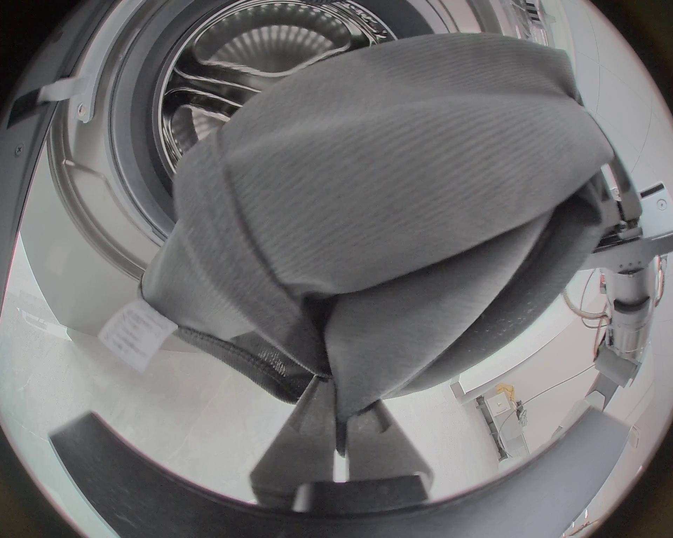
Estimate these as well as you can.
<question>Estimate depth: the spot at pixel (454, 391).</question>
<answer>~125cm</answer>
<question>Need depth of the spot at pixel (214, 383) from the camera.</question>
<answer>~31cm</answer>
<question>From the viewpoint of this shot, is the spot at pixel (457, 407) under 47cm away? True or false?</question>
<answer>false</answer>
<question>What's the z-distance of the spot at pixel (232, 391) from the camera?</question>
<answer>~33cm</answer>
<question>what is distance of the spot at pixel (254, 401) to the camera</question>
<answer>~35cm</answer>
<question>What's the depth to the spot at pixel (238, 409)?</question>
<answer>~31cm</answer>
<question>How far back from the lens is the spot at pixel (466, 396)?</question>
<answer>~118cm</answer>
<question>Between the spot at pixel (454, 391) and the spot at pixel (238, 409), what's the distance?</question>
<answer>~175cm</answer>
